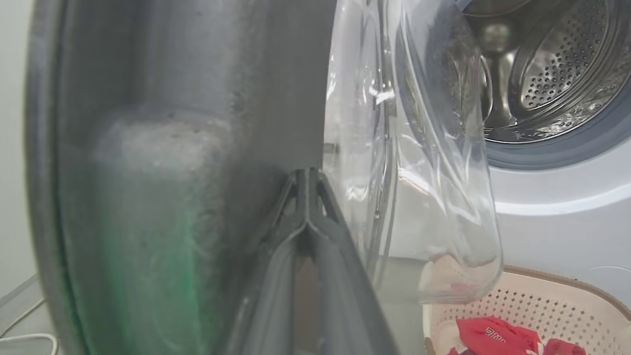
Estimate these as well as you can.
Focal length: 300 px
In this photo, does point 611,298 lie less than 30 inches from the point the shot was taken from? yes
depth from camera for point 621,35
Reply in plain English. Looks like 15.2 inches.
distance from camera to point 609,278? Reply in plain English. It's 21.2 inches away.
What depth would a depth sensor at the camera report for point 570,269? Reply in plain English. Around 21.9 inches.
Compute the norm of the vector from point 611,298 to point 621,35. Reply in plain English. It's about 15.8 inches.
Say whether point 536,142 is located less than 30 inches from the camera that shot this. yes
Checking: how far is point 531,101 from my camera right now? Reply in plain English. It's about 19.0 inches away.
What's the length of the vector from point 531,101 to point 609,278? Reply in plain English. 14.5 inches
